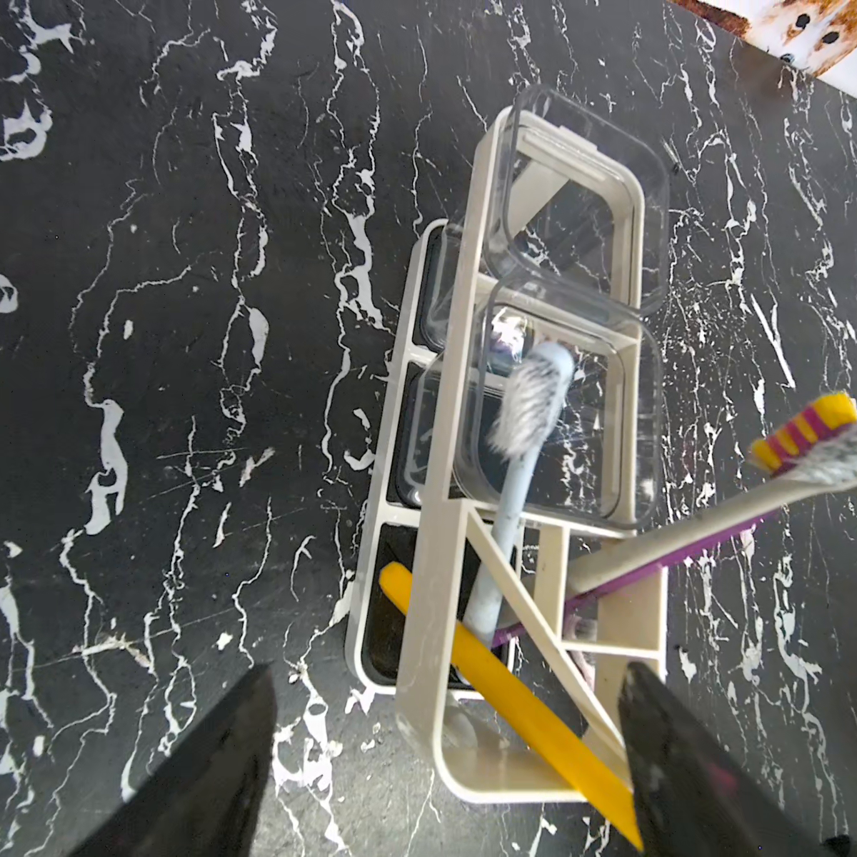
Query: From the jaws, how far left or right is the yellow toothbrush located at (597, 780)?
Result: Right 4.2cm
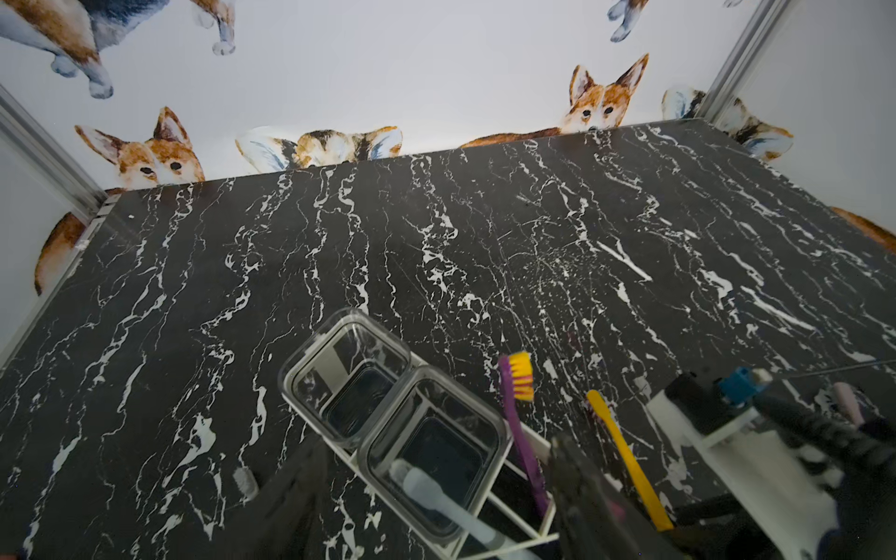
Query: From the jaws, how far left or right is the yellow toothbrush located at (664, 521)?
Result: Right 17.3cm
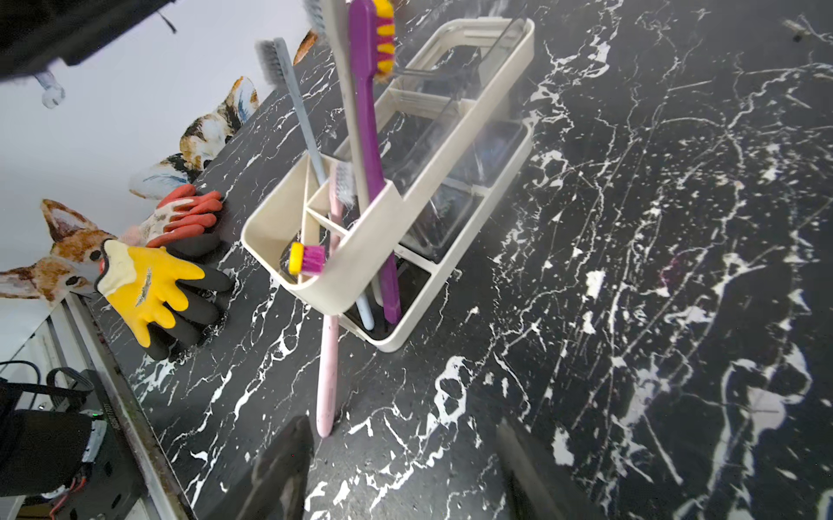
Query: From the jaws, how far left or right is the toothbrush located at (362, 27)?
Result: Left 1.7cm
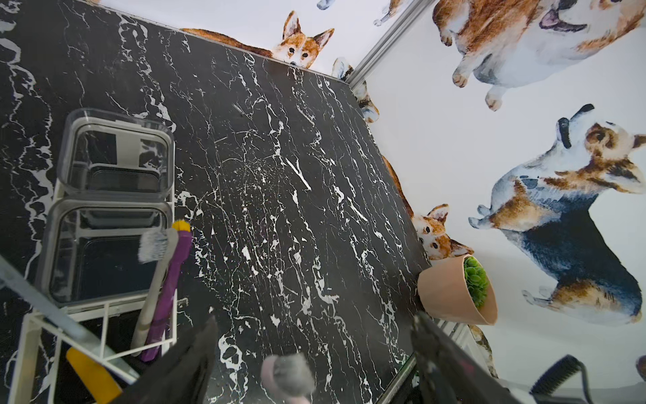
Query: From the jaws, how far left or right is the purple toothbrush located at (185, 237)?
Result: Left 8.1cm
